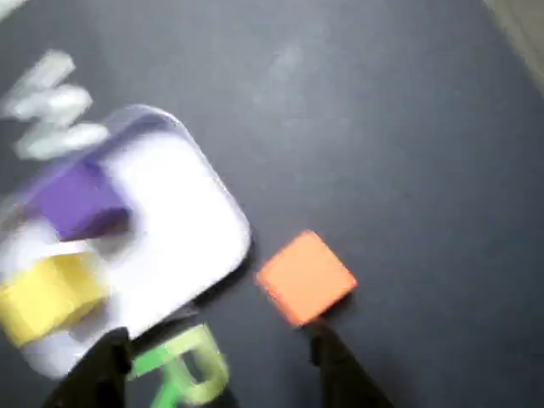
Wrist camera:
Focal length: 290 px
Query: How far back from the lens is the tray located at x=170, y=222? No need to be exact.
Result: approximately 15 centimetres
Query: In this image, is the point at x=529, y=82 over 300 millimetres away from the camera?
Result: no
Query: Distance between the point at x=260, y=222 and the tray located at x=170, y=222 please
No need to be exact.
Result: approximately 5 centimetres
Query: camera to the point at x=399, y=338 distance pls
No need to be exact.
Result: approximately 15 centimetres
